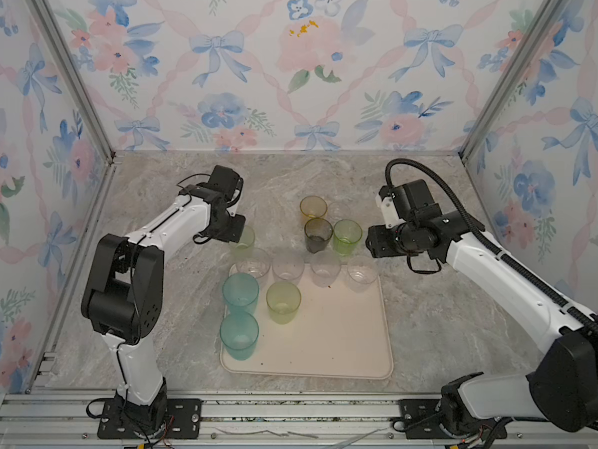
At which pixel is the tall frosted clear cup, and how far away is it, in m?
(288, 264), 0.936 m
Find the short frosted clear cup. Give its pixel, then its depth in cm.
(325, 267), 97.1 cm
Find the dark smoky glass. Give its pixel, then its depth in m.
(318, 231), 1.008 m
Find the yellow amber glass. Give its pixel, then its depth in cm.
(313, 206), 102.5 cm
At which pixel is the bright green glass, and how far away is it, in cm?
(344, 234), 104.4 cm
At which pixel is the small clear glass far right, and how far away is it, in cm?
(361, 271), 94.7 cm
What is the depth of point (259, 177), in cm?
119.0
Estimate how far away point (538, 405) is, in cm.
47.0
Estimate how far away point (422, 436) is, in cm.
73.3
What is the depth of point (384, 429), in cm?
74.9
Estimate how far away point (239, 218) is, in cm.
87.4
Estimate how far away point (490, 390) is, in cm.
58.5
